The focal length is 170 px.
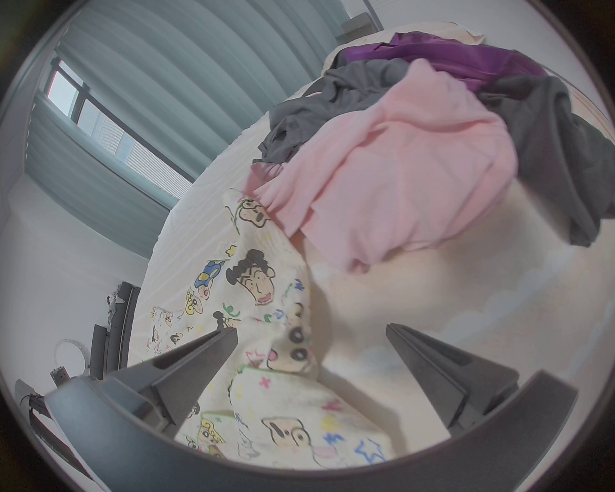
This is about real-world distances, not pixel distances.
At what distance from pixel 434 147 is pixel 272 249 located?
14.3cm

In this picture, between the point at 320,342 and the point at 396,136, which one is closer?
the point at 396,136

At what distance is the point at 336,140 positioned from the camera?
101mm

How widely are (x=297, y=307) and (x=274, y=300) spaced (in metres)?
0.034

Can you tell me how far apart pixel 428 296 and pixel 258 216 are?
0.154 metres

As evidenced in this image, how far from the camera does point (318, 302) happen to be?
5.11 inches

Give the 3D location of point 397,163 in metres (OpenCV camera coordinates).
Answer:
(0.051, -0.047, 0.081)

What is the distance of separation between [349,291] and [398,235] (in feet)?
0.184

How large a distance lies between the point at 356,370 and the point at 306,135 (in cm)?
21.1

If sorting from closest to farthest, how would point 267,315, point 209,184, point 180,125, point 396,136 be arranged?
point 396,136, point 267,315, point 209,184, point 180,125

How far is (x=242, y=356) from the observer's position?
4.81 inches

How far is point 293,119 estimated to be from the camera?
0.528 feet

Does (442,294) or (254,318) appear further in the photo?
(254,318)

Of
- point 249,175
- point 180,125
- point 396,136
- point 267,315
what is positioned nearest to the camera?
point 396,136

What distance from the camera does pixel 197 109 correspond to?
2.799ft

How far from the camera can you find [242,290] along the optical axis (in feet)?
0.488

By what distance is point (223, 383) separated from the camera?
0.123m

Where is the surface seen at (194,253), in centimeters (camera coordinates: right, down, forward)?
(-25.7, 1.7, 33.5)

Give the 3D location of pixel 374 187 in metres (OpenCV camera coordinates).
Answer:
(0.039, -0.034, 0.088)

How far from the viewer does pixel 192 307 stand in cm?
19.7

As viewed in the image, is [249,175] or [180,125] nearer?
[249,175]

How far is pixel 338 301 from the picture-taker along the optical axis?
12.2 centimetres
